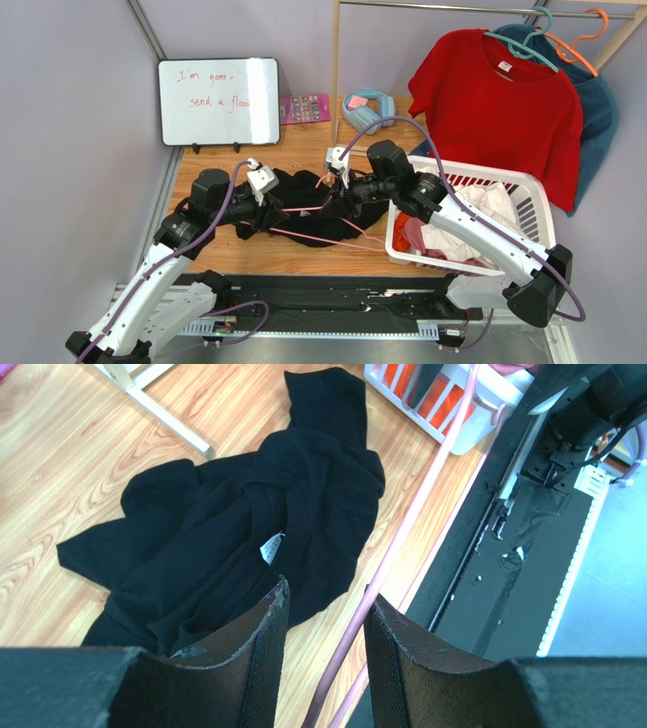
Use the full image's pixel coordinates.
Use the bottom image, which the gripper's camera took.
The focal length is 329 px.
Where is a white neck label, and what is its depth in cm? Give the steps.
Position in the image: (271, 548)
Edges: (263, 559), (276, 534)
Span in the image = √((276 - 263)² + (559 - 534)²) = 28 px
Physical span ≈ 2.6 cm
Distance = focal length · physical span / span in the image = 329 · 2.6 / 28 = 30.6 cm
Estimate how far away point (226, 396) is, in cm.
43.3
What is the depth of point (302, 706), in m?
0.344
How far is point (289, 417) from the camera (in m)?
0.434
